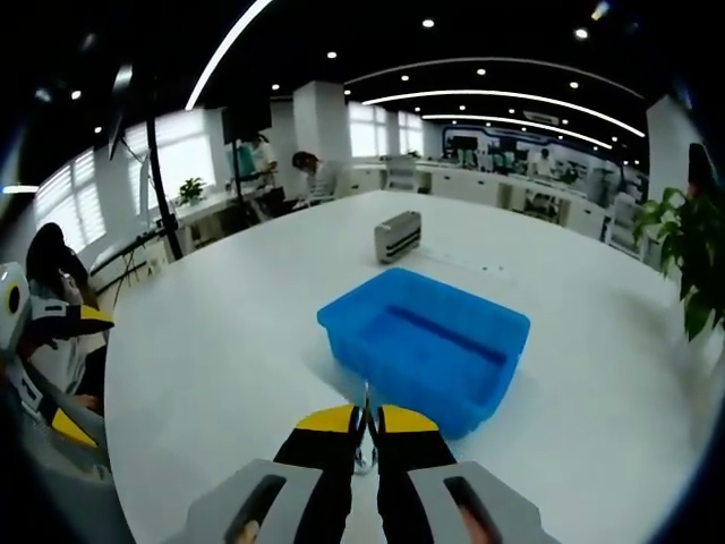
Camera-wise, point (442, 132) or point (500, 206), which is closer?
Point (500, 206) is in front.

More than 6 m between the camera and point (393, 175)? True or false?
false

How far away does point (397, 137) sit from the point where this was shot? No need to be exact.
I'd say 5.3 m.

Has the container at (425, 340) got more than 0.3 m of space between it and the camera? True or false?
false

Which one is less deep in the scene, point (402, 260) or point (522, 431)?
It's point (522, 431).

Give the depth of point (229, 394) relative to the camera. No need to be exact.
The camera is 0.2 m from point (229, 394).

